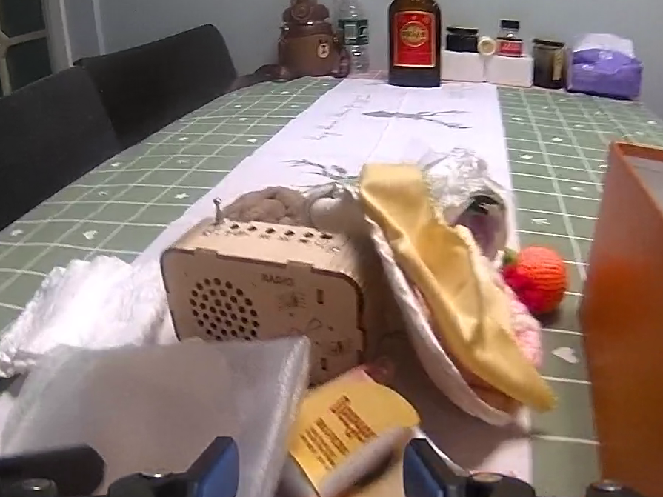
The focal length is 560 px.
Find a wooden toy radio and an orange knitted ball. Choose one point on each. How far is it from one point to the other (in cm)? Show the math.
Wooden toy radio: at (272, 294), depth ≈ 27.0 cm
Orange knitted ball: at (543, 275), depth ≈ 31.7 cm
Gap in the image plane ≈ 15.8 cm
Depth gap = 31.7 - 27.0 = 4.7 cm
Straight-line distance = √(gap in the image plane² + depth gap²) = √(15.8² + 4.7²) = 16.5 cm
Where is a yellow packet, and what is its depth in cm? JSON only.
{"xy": [347, 435], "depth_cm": 20.8}
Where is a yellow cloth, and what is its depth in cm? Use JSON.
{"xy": [443, 279], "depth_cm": 22.7}
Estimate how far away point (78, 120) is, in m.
0.636
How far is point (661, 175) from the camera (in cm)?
27.7
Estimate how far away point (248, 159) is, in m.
0.617
